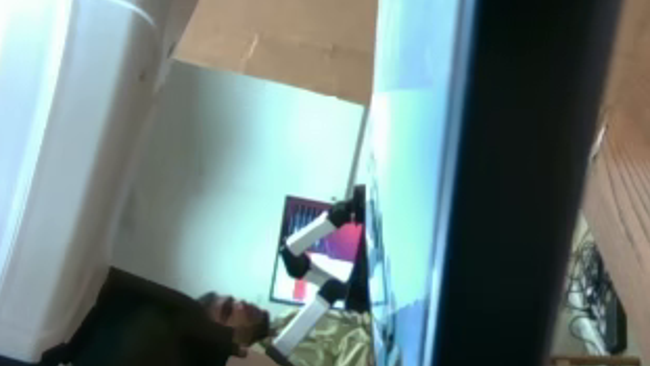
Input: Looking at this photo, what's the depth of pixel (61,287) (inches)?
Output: 11.4 inches.
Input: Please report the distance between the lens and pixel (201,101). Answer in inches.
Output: 142.6 inches.
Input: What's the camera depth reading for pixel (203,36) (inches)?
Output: 32.1 inches.
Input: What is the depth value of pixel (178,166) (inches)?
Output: 149.9 inches.
